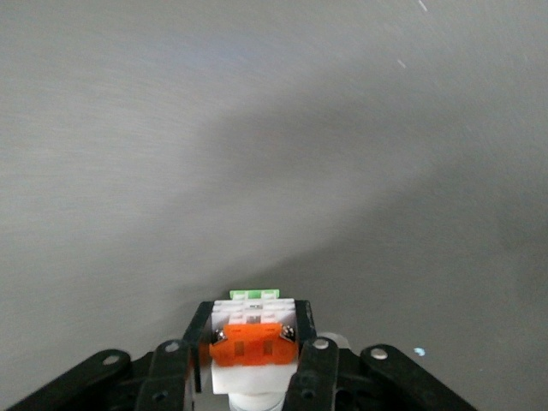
Prompt: What depth would a depth sensor at the camera report for the spot at (534, 351)?
Response: 0.19 m

Prompt: closer to camera: the spot at (523, 382) or the spot at (272, 38)?
Response: the spot at (272, 38)

Prompt: What's the camera depth reading for the orange-red block at (254, 342)?
Response: 0.14 m

Prompt: How far is the spot at (272, 38) away from the orange-red block at (254, 342)?
Response: 0.13 m

Prompt: what's the real distance the spot at (162, 141) to the spot at (230, 100)
Response: 0.04 m

Prompt: How far off is the spot at (162, 141) from whoever took this picture?
Response: 0.15 m

